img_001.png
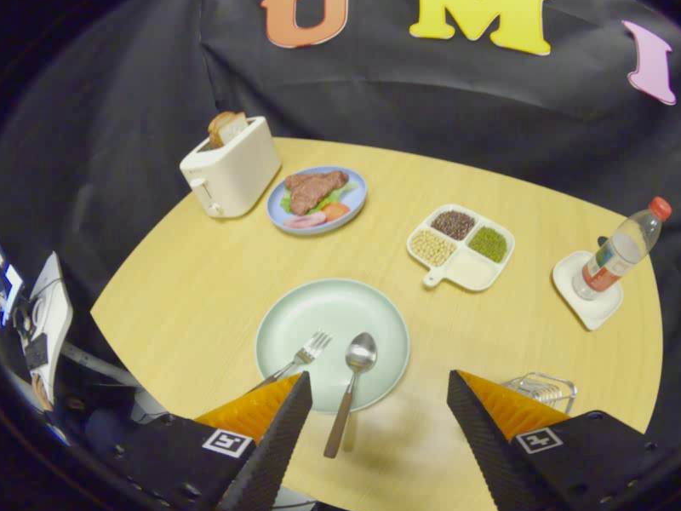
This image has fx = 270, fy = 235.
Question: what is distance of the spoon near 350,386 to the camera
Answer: 29 cm

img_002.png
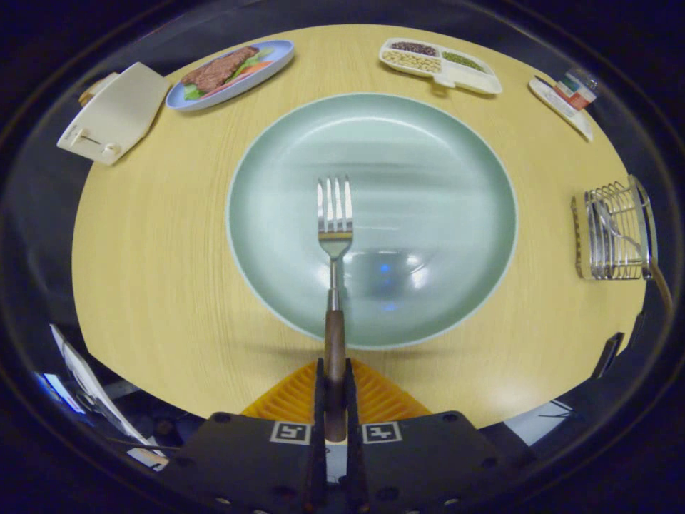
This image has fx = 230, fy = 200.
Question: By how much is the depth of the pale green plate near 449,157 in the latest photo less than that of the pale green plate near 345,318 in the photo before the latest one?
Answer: 21 cm

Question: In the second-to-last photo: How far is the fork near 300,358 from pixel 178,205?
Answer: 58 cm

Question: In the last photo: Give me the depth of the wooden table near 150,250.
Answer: 17 cm

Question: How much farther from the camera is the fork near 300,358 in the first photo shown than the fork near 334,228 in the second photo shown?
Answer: 18 cm

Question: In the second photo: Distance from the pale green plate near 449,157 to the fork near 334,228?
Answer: 11 cm

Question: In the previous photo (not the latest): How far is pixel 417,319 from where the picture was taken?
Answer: 35 cm

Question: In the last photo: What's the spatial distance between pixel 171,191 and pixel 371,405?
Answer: 26 cm

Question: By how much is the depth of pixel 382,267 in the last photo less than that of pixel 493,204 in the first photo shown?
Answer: 34 cm

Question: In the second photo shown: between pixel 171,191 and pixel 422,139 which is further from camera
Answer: pixel 171,191

